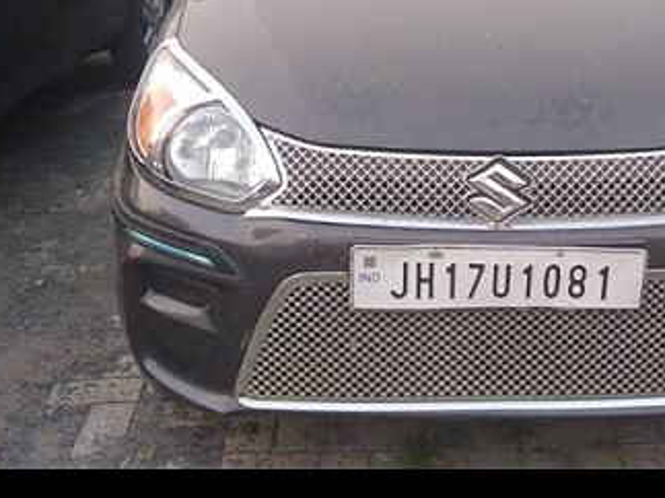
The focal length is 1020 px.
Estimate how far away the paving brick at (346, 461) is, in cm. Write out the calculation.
Edge pixels: (319, 461), (368, 462)
Real span ≈ 12.6 cm
Span in the image = √((368 − 319)² + (462 − 461)²) = 49 px
Depth = focal length × real span / span in the image = 1020 × 12.6 / 49 = 262.3 cm
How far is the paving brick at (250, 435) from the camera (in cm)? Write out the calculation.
Edge pixels: (224, 441), (274, 441)
Real span ≈ 13.2 cm
Span in the image = 274 − 224 = 50 px
Depth = focal length × real span / span in the image = 1020 × 13.2 / 50 = 269.3 cm
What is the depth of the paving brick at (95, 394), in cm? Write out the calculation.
Edge pixels: (48, 397), (143, 387)
Real span ≈ 27.0 cm
Span in the image = √((143 − 48)² + (397 − 387)²) = 96 px
Depth = focal length × real span / span in the image = 1020 × 27.0 / 96 = 286.9 cm
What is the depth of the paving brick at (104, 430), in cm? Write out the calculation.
Edge pixels: (71, 456), (137, 405)
Real span ≈ 22.1 cm
Span in the image = √((137 − 71)² + (456 − 405)²) = 83 px
Depth = focal length × real span / span in the image = 1020 × 22.1 / 83 = 271.6 cm
